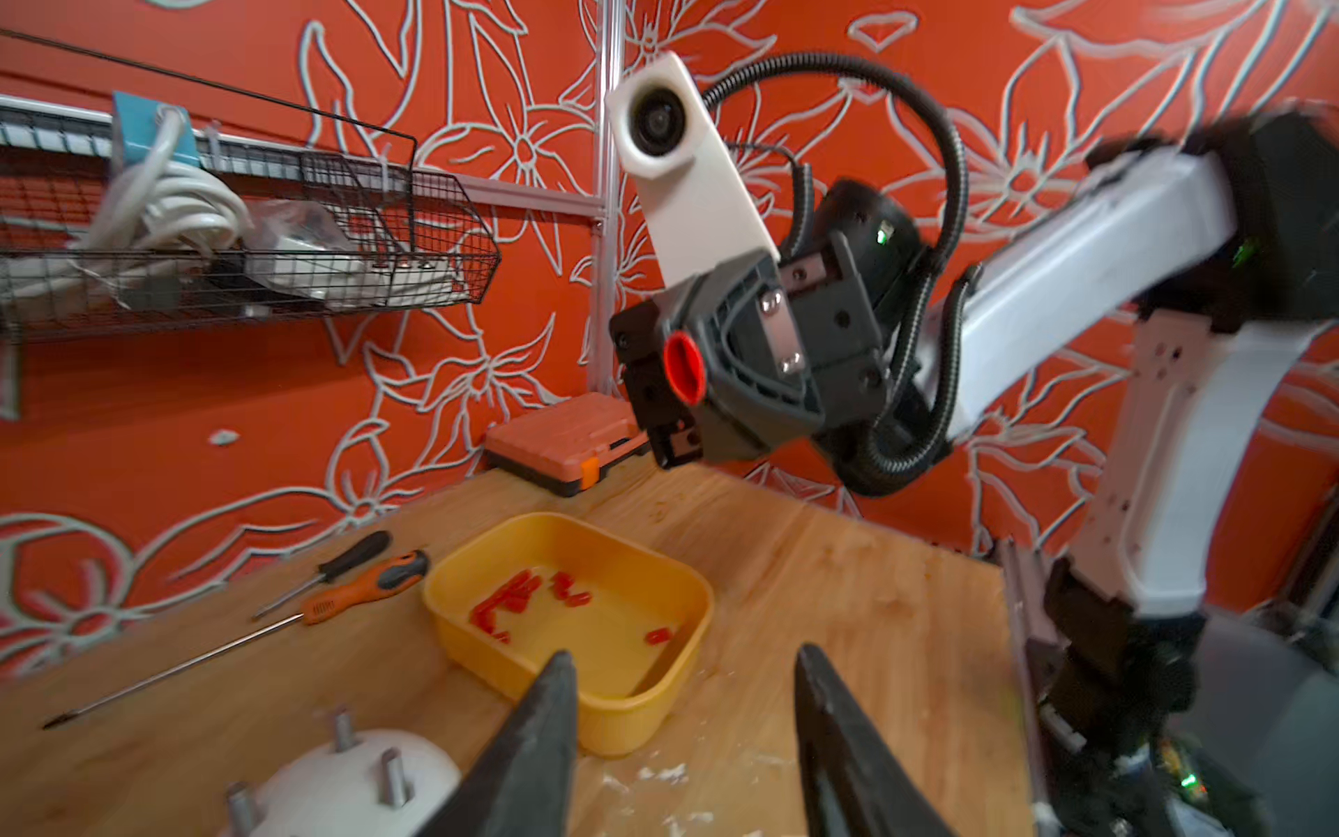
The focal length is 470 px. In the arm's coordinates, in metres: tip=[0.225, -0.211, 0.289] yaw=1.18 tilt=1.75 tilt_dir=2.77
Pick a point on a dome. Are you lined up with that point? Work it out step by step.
Dome: at (346, 786)
Where the gripper would land if lowered vertically: below the image
Gap right in the image ≈ -0.138 m
Gap up in the image ≈ 0.082 m
Image right, in the arm's axes = (cos(yaw), sin(yaw)) = (cos(1.18), sin(1.18)) = (0.381, 0.925)
Image up, in the arm's axes = (-sin(yaw), cos(yaw)) = (-0.925, 0.381)
Move = gap right * image right + gap up * image up = -0.138 * (0.381, 0.925) + 0.082 * (-0.925, 0.381) = (-0.128, -0.096) m
Goal = tip + move = (0.225, -0.211) + (-0.128, -0.096) = (0.097, -0.307) m
Distance to move = sqrt((-0.128)^2 + (-0.096)^2) = 0.160 m
Lined up (within 0.02 m)? 0.160 >= 0.02, so no
